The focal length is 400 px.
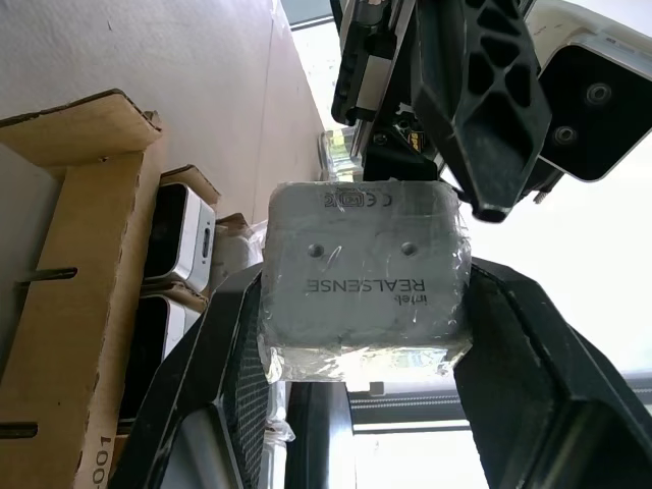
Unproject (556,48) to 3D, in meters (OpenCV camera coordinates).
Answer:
(0.073, -0.061, 0.123)

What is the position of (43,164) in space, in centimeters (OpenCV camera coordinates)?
(-10.5, -3.0, 15.1)

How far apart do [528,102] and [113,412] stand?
0.136 metres

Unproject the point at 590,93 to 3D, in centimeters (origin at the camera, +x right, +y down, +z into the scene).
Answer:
(8.3, -4.6, 12.2)

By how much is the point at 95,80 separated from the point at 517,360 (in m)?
0.206

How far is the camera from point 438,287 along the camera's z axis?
8.3 centimetres

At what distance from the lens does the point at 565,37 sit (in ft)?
0.402

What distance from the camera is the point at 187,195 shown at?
0.529 ft

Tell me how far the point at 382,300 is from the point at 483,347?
0.021 m

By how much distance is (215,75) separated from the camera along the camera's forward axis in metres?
0.322

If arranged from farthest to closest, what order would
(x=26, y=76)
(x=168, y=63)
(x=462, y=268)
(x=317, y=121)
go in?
(x=317, y=121)
(x=168, y=63)
(x=26, y=76)
(x=462, y=268)

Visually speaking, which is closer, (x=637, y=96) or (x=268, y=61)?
(x=637, y=96)

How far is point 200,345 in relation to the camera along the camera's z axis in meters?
0.068

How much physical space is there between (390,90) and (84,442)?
133 millimetres

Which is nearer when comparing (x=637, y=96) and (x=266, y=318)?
(x=266, y=318)

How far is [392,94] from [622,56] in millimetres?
68

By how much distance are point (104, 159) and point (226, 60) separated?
0.234 m

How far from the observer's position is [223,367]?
6.3 centimetres

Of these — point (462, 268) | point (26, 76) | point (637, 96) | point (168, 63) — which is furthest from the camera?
point (168, 63)

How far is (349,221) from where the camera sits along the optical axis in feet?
0.296

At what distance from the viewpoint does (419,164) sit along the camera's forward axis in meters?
0.125

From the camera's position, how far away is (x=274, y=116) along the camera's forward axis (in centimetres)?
46.3
